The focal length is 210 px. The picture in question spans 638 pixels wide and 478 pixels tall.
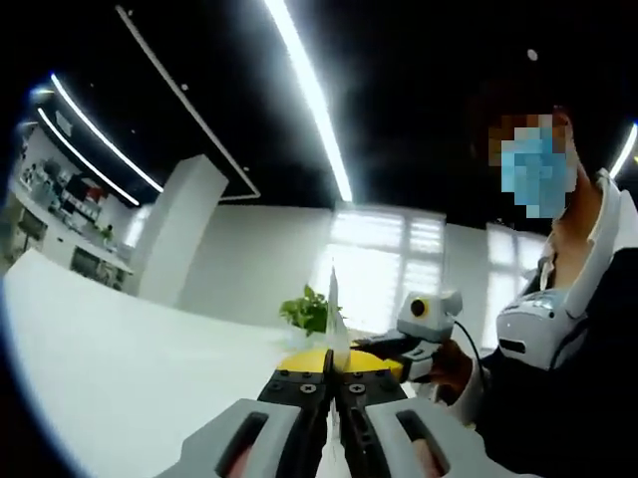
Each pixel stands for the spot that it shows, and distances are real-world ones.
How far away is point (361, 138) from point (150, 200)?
500.5cm

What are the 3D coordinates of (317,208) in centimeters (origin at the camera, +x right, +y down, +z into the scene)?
(-17.6, -67.5, 323.7)

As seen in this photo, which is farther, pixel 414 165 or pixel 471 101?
pixel 414 165

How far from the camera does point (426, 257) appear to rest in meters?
2.606

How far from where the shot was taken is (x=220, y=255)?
3.245 metres

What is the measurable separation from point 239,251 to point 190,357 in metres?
3.006

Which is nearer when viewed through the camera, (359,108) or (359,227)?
(359,108)

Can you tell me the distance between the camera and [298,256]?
297.3 centimetres

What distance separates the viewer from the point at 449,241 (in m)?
2.580

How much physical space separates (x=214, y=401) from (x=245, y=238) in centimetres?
327.1

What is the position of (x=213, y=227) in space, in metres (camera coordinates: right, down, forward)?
(-2.170, -0.464, 3.558)

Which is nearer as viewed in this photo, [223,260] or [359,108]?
[359,108]

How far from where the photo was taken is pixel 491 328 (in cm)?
197.5

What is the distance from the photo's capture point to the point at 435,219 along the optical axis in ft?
9.085

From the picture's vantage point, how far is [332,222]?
308.7 cm

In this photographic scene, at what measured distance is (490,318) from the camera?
2028 mm

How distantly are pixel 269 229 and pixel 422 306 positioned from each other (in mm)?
3200

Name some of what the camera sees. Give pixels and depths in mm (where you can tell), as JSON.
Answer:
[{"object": "small green plant", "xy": [309, 309], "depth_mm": 1100}, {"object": "sachet", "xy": [333, 309]}, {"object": "person", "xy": [573, 239]}]
